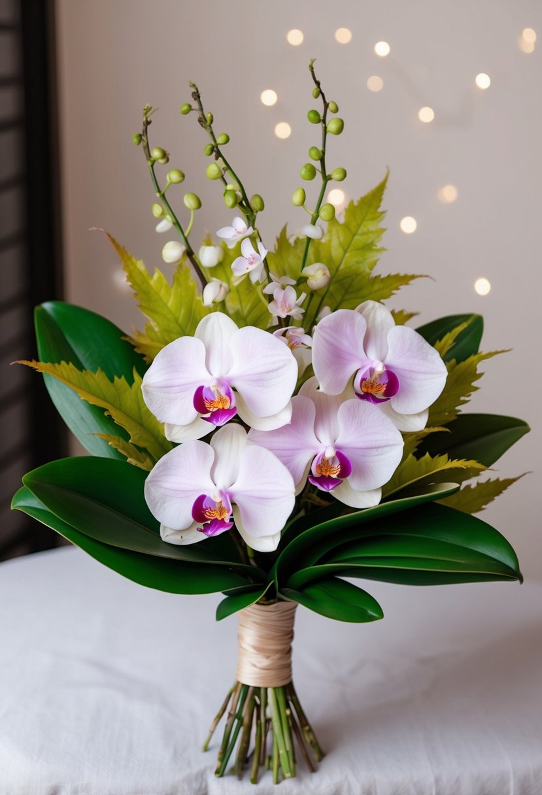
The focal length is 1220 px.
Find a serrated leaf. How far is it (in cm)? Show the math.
Position in the image: (114, 402)
Edge pixels: (19, 363), (172, 445)
Apparent size = sqrt((172 - 19)^2 + (445 - 363)^2) = 174 px
Real size ≈ 11.2 cm
Distance from the camera = focal length * real size / apparent size = 1220 * 11.2 / 174 = 78.5 cm
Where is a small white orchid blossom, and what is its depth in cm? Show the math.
Position in the image: (216, 376)
Edge pixels: (143, 393), (295, 367)
Apparent size = sqrt((295 - 143)^2 + (393 - 367)^2) = 154 px
Real size ≈ 9.5 cm
Distance from the camera = focal length * real size / apparent size = 1220 * 9.5 / 154 = 75.3 cm
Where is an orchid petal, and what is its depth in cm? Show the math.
Position in the image: (261, 371)
Edge pixels: (247, 327), (276, 413)
Apparent size = sqrt((276 - 247)^2 + (413 - 327)^2) = 91 px
Real size ≈ 5.6 cm
Distance from the camera = focal length * real size / apparent size = 1220 * 5.6 / 91 = 75.1 cm
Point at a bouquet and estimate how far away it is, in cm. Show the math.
Position in the image: (269, 429)
Edge pixels: (191, 84), (313, 769)
Apparent size = sqrt((313 - 191)^2 + (769 - 84)^2) = 696 px
Real size ≈ 44.8 cm
Distance from the camera = focal length * real size / apparent size = 1220 * 44.8 / 696 = 78.5 cm
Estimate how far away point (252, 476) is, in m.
0.75
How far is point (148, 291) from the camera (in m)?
0.80
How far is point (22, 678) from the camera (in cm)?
96.6
